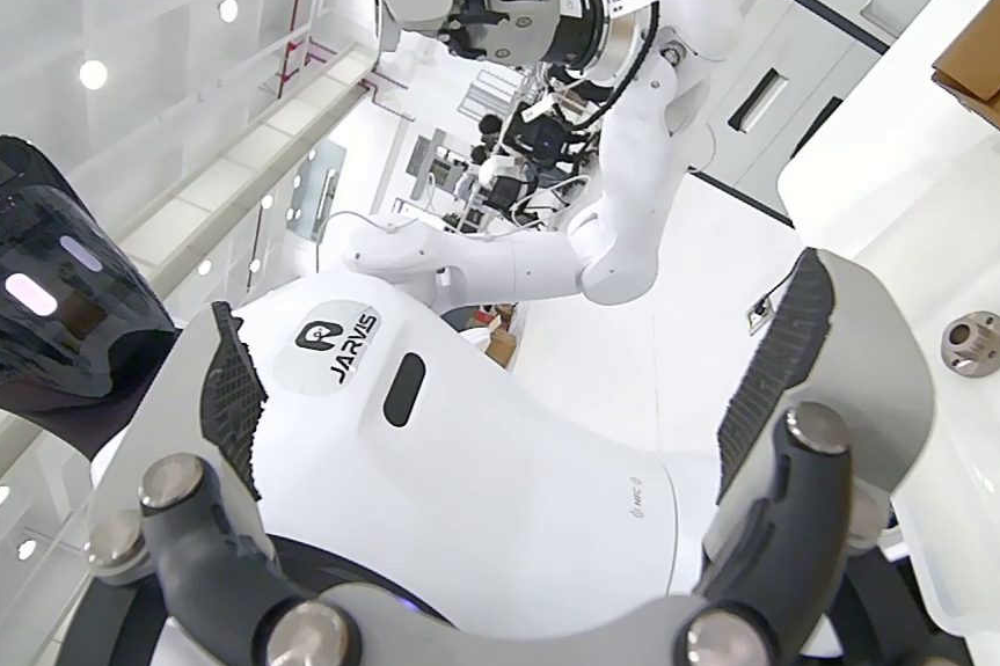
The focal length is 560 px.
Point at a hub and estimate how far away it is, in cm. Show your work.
Position in the image: (977, 348)
Edges: (977, 312), (977, 378)
Span in the image = 378 - 312 = 66 px
Actual span ~ 5.3 cm
Distance = focal length * actual span / span in the image = 560 * 5.3 / 66 = 45.0 cm
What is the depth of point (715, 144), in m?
1.06
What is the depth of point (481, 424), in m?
0.45
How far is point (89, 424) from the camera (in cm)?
44.3
